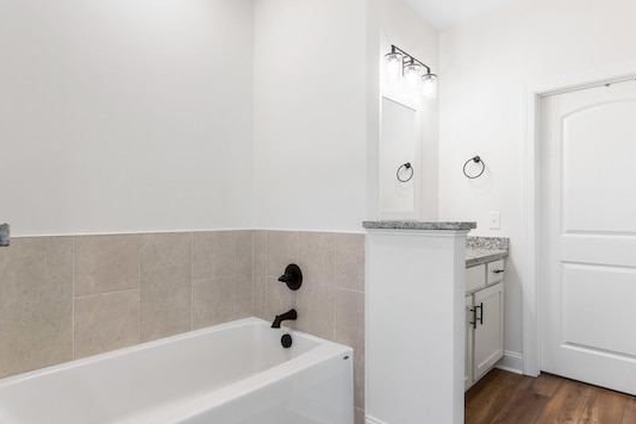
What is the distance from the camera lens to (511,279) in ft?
8.40

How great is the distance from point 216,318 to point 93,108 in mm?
1263

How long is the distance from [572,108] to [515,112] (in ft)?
1.12

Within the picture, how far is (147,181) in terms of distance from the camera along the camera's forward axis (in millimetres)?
1897

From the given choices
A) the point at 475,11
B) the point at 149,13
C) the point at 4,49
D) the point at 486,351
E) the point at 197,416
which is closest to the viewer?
the point at 197,416

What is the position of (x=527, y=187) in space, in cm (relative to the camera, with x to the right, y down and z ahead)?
(144, -17, 248)

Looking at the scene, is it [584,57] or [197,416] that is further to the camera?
[584,57]

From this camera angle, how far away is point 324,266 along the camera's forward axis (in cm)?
196

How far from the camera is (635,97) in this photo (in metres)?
2.16

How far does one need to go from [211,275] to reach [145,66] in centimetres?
117

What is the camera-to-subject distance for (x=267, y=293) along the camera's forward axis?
7.41 feet

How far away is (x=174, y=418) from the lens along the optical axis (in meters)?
1.18

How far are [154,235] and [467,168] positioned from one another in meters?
2.26

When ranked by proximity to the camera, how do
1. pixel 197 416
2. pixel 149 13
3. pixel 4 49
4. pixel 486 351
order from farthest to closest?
1. pixel 486 351
2. pixel 149 13
3. pixel 4 49
4. pixel 197 416

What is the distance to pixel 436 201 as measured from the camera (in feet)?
9.76

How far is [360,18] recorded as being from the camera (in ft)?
5.90

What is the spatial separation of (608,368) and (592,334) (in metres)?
0.21

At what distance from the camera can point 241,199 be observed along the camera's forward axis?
2.31 metres

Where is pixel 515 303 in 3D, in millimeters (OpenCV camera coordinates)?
(1399, 647, 2555)

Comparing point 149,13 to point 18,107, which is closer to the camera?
point 18,107

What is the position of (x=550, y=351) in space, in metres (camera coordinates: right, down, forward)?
(1.60, 0.96, 2.46)

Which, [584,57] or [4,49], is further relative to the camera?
[584,57]

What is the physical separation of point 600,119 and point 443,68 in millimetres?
1200
